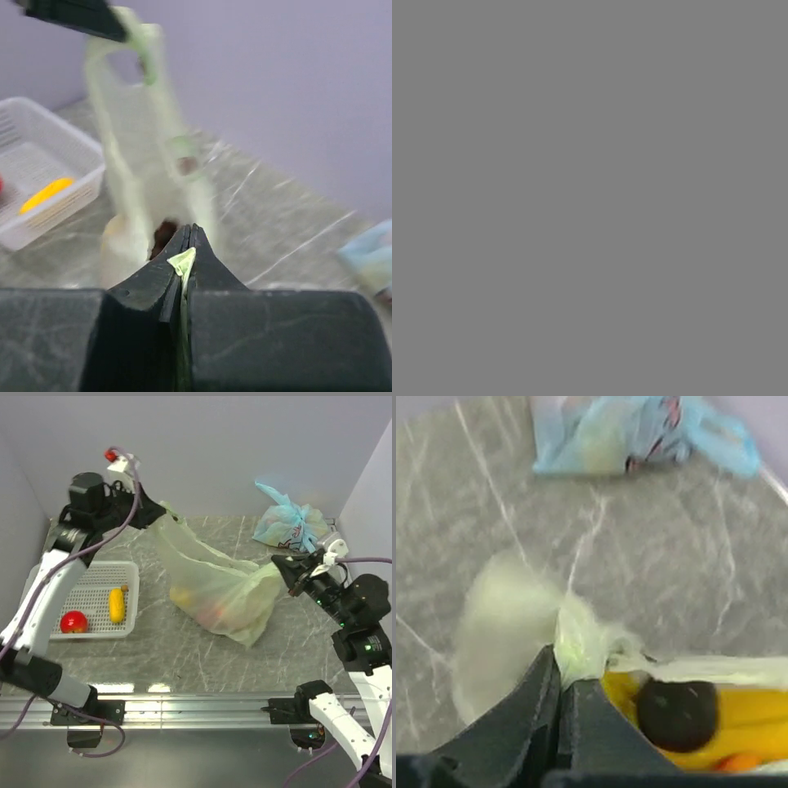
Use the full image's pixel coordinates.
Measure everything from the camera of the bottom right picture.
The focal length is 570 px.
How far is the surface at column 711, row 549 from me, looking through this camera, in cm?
70.3 cm
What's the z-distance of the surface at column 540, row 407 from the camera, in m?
0.634 m
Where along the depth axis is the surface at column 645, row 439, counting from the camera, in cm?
64.7 cm
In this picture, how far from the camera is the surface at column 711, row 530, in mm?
718 mm
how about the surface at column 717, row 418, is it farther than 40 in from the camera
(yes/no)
no
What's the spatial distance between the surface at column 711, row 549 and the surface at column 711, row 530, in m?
0.029 m
